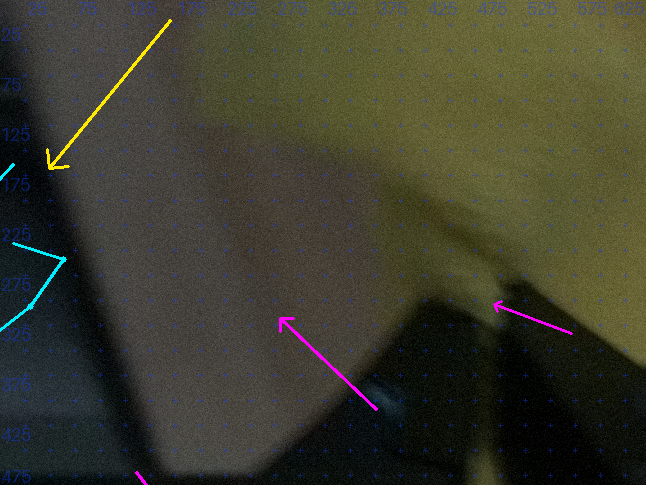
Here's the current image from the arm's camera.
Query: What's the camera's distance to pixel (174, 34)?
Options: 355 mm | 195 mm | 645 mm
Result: 355 mm
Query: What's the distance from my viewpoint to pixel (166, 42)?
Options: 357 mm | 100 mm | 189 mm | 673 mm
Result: 357 mm
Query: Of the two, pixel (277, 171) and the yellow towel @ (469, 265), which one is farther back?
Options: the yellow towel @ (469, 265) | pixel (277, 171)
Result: pixel (277, 171)
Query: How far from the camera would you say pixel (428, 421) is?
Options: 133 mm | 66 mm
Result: 66 mm
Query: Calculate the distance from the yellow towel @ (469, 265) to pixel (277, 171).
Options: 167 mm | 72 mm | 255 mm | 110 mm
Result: 255 mm
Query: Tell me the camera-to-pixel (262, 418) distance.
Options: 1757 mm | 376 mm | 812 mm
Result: 376 mm
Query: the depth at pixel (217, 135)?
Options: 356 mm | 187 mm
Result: 356 mm
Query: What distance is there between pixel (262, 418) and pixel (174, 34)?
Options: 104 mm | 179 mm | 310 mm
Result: 179 mm
